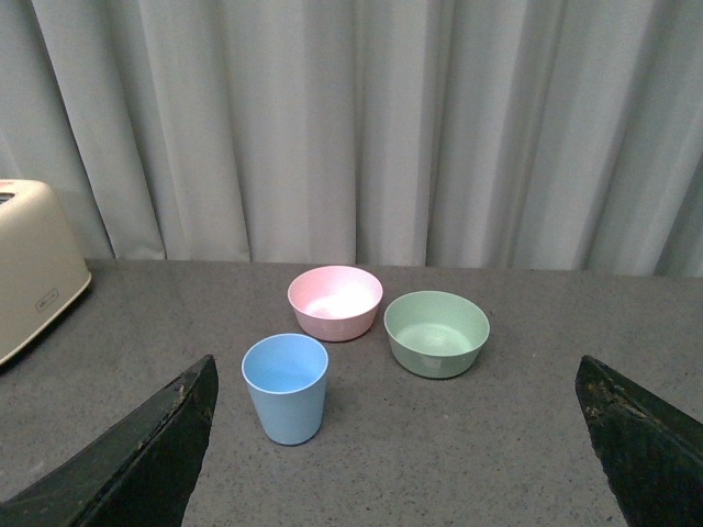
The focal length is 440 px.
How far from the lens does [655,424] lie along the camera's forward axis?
76mm

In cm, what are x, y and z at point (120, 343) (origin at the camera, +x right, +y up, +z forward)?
(-28.8, -9.2, 54.0)

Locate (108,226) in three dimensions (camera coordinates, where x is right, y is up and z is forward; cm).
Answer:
(-38.1, 6.6, 67.8)

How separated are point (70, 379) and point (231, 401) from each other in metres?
0.192

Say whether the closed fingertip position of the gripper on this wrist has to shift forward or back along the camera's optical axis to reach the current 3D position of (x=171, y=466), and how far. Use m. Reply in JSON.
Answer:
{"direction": "back", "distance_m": 0.021}

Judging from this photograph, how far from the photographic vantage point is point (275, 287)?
0.647 meters

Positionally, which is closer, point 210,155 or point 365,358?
point 365,358

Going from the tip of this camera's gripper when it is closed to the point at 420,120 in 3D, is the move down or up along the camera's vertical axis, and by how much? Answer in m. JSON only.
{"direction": "up", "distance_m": 0.220}

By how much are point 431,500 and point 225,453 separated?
0.189m

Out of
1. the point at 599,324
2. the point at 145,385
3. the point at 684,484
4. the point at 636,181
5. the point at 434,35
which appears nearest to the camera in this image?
the point at 684,484

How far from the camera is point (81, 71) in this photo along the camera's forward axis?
54.1 cm

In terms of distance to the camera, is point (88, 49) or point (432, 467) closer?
point (432, 467)

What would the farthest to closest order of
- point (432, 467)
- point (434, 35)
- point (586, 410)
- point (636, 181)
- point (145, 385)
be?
point (636, 181) → point (434, 35) → point (145, 385) → point (432, 467) → point (586, 410)

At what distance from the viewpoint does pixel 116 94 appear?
0.576 m

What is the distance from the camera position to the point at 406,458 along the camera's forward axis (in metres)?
0.398

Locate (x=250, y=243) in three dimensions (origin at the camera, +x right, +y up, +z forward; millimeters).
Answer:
(-164, 42, 710)

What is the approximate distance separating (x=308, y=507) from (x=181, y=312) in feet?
1.103

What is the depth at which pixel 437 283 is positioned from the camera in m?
0.658

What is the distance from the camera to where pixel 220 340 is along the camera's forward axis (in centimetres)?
54.1

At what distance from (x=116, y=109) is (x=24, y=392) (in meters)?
0.368

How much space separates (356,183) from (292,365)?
330mm

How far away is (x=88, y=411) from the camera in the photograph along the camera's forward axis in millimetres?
449

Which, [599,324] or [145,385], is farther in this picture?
[599,324]

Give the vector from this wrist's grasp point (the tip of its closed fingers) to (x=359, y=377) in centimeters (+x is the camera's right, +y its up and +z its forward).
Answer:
(0.0, -9.8, 38.7)

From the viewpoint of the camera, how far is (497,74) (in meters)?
0.565

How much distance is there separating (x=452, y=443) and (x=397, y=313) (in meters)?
0.171

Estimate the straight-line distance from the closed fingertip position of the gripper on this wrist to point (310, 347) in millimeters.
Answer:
329
